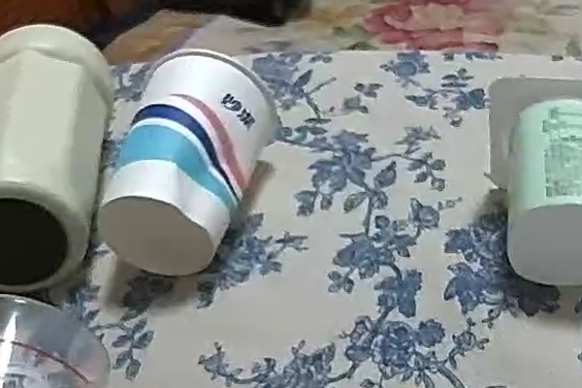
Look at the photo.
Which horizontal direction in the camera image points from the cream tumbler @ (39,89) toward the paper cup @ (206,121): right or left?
right
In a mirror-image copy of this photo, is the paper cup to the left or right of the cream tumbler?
left
